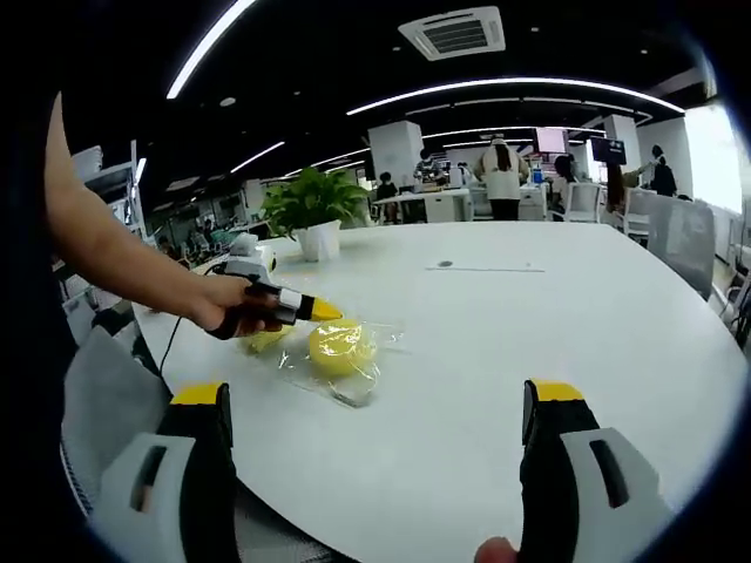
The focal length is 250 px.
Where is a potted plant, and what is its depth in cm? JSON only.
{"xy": [309, 208], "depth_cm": 73.8}
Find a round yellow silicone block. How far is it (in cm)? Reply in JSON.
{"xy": [343, 351], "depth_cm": 29.3}
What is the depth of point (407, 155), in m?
5.29
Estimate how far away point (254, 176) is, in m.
5.51
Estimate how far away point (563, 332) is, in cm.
27.7
